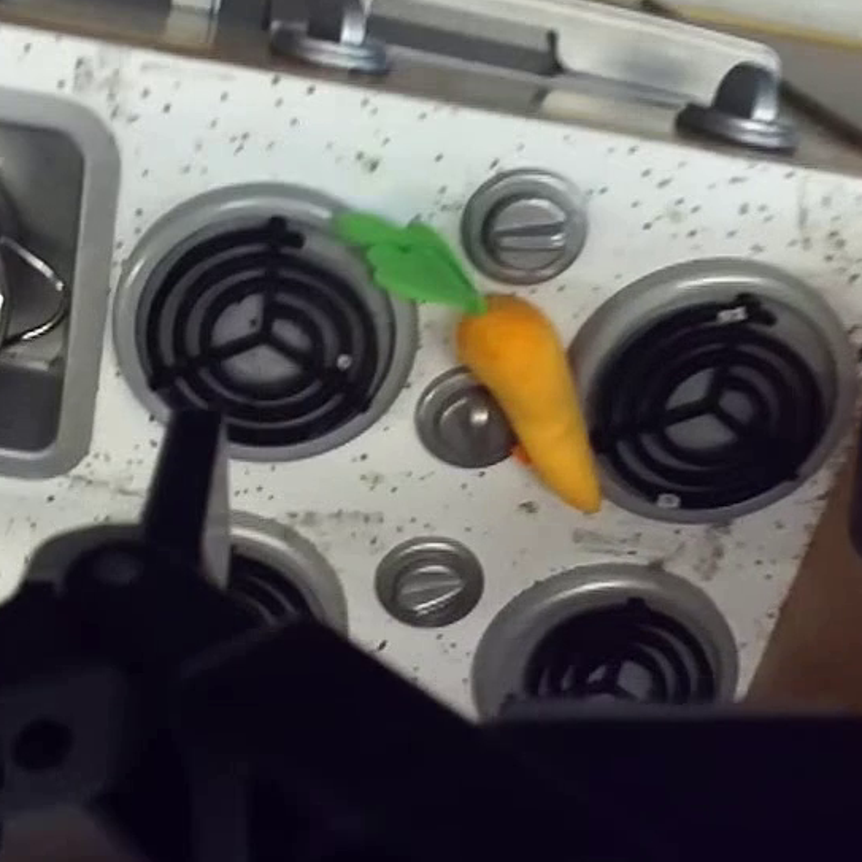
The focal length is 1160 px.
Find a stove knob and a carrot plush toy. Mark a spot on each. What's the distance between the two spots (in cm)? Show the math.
Stove knob: at (526, 208), depth ~ 48.5 cm
Carrot plush toy: at (505, 338), depth ~ 48.1 cm
Gap in the image plane ~ 5.5 cm
Depth gap = 48.5 - 48.1 = 0.4 cm
Straight-line distance = sqrt(gap in the image plane**2 + depth gap**2) = sqrt(5.5**2 + 0.4**2) = 5.5 cm
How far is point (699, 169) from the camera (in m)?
0.484
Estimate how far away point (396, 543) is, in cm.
56.3
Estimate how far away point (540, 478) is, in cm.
54.6
